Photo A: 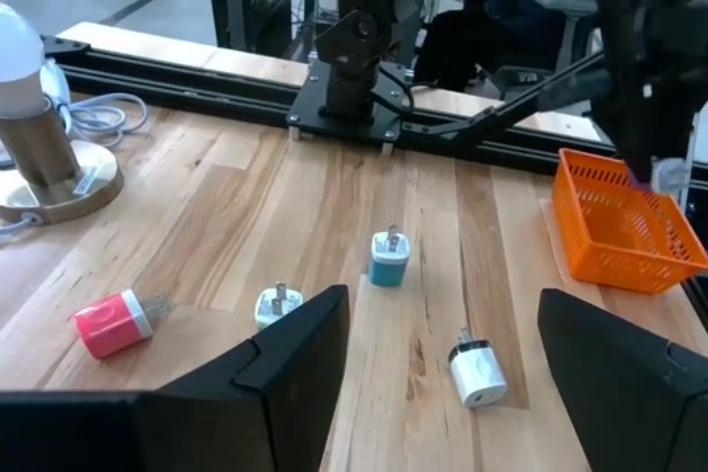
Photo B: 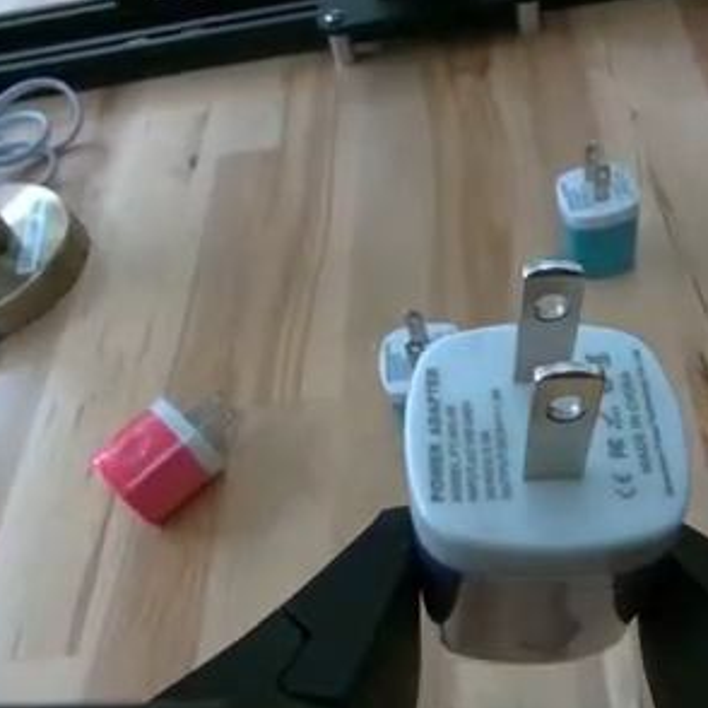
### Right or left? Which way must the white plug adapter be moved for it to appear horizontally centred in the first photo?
left

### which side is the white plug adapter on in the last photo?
right

